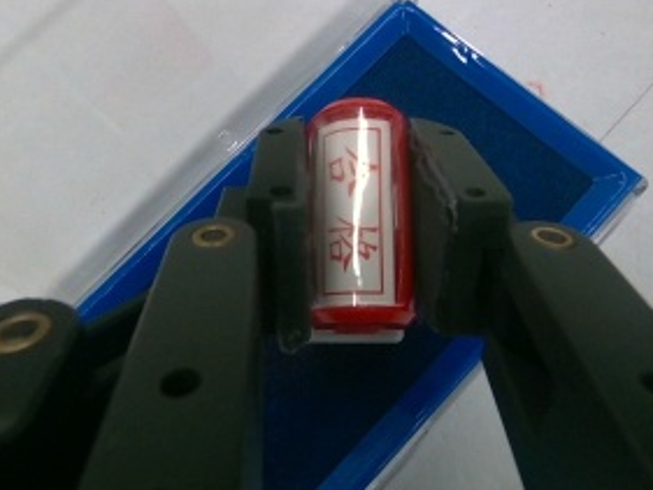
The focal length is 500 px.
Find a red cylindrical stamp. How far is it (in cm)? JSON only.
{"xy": [356, 131], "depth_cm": 10.5}
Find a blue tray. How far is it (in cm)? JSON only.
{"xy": [352, 395], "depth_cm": 12.2}
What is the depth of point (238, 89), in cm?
16.3
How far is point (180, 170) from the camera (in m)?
0.158
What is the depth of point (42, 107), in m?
0.168
